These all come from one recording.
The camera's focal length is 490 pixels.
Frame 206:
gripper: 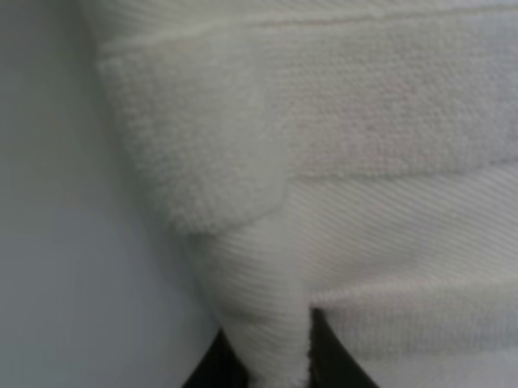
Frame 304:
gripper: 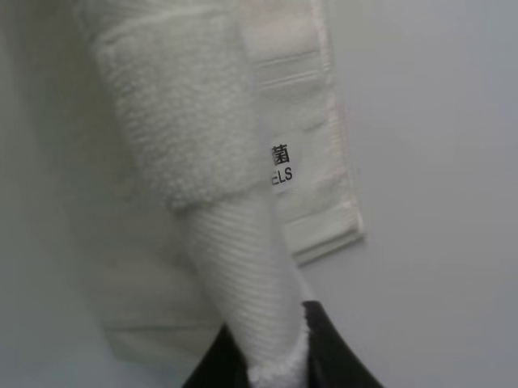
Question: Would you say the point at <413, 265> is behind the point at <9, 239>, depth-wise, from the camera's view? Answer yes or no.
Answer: Yes.

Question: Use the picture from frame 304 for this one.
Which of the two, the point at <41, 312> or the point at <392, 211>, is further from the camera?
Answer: point at <392, 211>

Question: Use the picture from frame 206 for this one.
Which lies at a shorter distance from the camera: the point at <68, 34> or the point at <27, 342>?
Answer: point at <68, 34>

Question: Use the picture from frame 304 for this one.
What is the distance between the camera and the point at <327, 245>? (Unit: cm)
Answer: 30.9

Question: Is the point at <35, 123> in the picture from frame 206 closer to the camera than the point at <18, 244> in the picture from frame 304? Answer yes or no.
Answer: Yes.

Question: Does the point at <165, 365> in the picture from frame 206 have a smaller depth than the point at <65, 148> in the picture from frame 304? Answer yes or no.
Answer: Yes.

